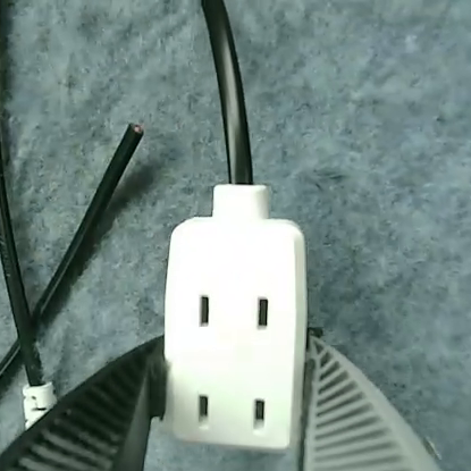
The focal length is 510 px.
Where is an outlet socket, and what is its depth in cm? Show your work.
Pixel: (235, 289)
Endpoints: (231, 443), (240, 185)
Span in the image = √((240 - 231)² + (443 - 185)²) = 258 px
True span ≈ 5.5 cm
Depth = focal length · true span / span in the image = 510 · 5.5 / 258 = 10.9 cm
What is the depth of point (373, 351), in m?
0.139
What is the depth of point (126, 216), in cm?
14.6
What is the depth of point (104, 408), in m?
0.100
